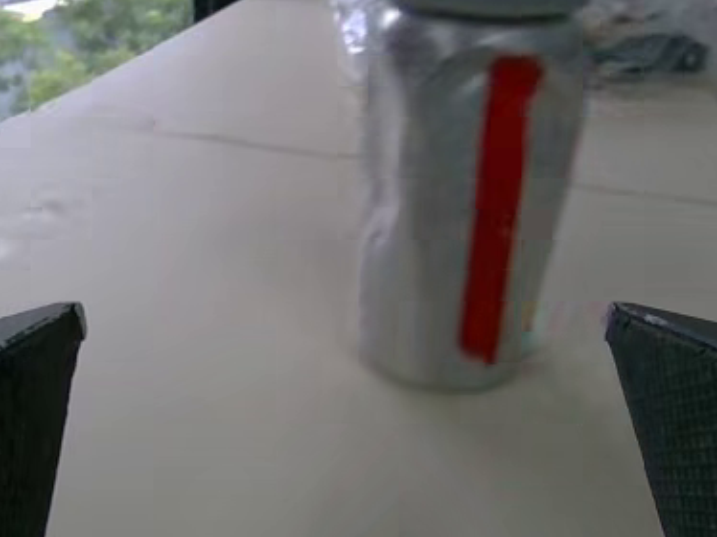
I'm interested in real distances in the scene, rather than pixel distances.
Operator: Say how far pixel (29, 482) is from pixel (416, 426).
Robot: 5.1 inches.
Operator: For this image, determine the depth of pixel (382, 350).
Robot: 8.4 inches.
Operator: Can you see whether pixel (29, 482) or pixel (514, 104) is farther from the camera?
Robot: Pixel (514, 104).
Operator: Is pixel (416, 426) nearer the camera than pixel (6, 440) is? Write 1 for yes and 0 for no.
Robot: 0
Operator: From the viewpoint of this shot, is pixel (372, 233) under 4 inches away? Write 1 for yes and 0 for no.
Robot: 0
Operator: depth from camera for pixel (441, 0)
Robot: 7.1 inches.
